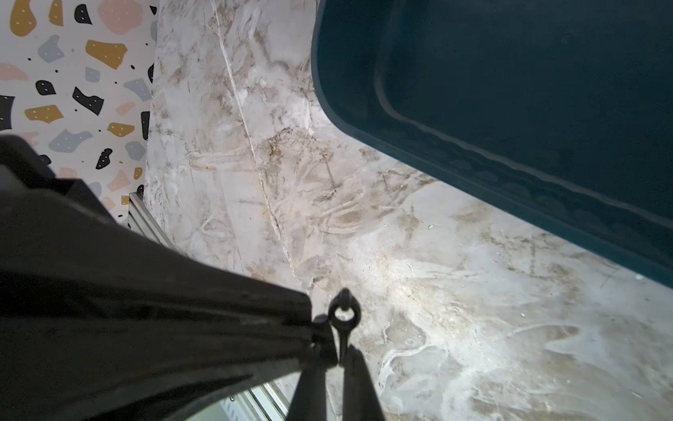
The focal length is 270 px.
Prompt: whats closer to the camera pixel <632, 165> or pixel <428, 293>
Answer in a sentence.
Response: Of pixel <632, 165> and pixel <428, 293>, the lower depth value goes to pixel <632, 165>.

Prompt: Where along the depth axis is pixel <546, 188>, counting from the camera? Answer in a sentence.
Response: The distance from the camera to pixel <546, 188> is 150 mm.

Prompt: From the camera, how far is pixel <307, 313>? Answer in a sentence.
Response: In this image, the depth of pixel <307, 313> is roughly 79 mm.

